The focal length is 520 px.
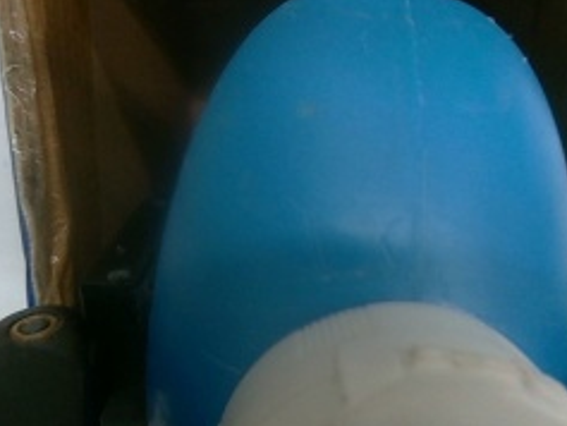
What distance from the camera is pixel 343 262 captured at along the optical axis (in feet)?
0.22

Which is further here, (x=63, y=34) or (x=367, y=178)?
(x=63, y=34)

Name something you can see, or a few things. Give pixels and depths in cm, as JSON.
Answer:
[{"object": "blue bottle", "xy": [367, 204], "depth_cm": 6.8}]

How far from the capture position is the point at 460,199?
0.07 meters

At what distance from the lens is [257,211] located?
7.0 centimetres

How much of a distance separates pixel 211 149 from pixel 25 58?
0.109 feet

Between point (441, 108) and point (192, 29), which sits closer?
point (441, 108)

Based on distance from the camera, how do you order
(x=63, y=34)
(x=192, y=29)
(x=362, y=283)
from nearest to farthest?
(x=362, y=283)
(x=63, y=34)
(x=192, y=29)

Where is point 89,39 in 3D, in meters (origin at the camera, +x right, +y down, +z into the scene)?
(-0.038, -0.034, 0.101)

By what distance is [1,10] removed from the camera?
0.253 feet

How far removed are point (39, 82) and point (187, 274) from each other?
40mm

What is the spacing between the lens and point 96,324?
0.244ft

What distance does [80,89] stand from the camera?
9.7cm

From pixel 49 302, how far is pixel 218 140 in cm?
3.3

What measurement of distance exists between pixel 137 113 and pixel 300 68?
60mm

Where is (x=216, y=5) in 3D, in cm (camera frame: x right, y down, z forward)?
(-2.9, -9.0, 22.1)

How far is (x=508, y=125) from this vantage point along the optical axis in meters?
0.07

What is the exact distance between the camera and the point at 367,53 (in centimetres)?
7.4
